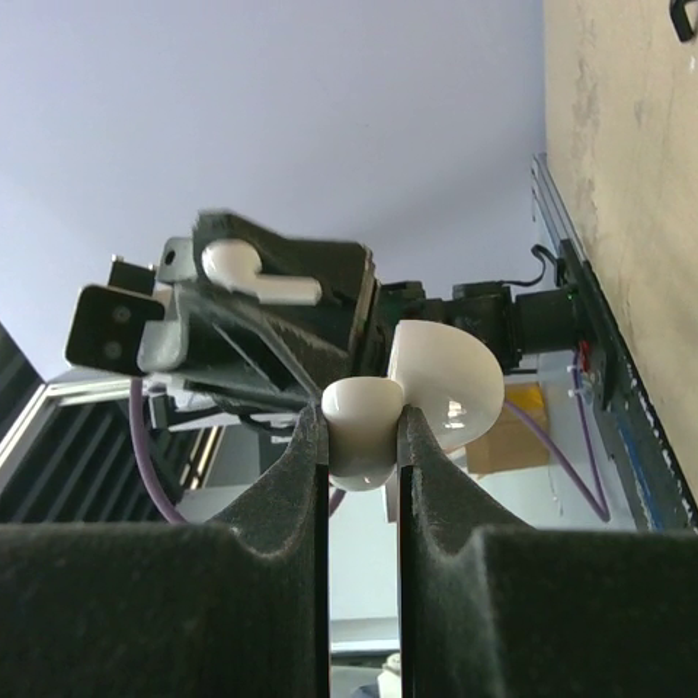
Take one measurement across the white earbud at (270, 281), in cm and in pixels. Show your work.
Actual size ≈ 3.3 cm
Endpoints: (204, 251), (316, 302)
Size in pixels = √((316 − 204)² + (302 − 251)²) = 123 px
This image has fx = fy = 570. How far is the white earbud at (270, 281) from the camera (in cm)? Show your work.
Distance from the camera = focal length × actual size ÷ size in pixels = 570 × 3.3 ÷ 123 = 15.3 cm
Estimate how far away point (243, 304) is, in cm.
16.6
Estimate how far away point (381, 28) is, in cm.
66.5
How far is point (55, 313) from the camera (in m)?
0.99
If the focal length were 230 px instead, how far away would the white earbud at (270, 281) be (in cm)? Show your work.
Distance from the camera = focal length × actual size ÷ size in pixels = 230 × 3.3 ÷ 123 = 6.2 cm
